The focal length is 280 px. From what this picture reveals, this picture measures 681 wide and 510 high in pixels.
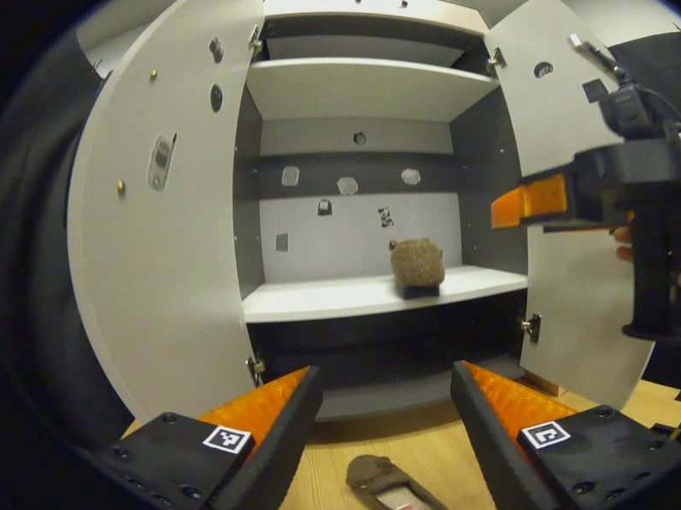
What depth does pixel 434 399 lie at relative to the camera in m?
0.410

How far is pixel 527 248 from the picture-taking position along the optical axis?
1.416ft

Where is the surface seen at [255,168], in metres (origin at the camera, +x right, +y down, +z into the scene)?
(-0.199, -0.217, 0.578)

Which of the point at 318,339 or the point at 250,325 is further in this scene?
the point at 318,339

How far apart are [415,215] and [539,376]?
533 mm

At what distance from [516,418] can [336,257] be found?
614mm

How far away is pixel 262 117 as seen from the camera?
0.591m

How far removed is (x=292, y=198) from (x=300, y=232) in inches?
3.78

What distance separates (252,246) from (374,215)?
12.06 inches

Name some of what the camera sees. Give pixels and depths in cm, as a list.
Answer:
- brown fuzzy shoe (417,265): 40.1 cm

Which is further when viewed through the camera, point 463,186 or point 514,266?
point 463,186

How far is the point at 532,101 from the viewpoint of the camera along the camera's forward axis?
327mm

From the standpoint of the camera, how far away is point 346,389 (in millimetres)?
485

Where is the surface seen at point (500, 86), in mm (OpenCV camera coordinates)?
(321, -406, 401)

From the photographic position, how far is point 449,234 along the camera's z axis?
0.710 metres

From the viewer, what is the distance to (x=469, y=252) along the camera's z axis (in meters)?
0.639

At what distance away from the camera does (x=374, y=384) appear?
0.489 metres

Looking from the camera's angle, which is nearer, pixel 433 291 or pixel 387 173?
pixel 433 291
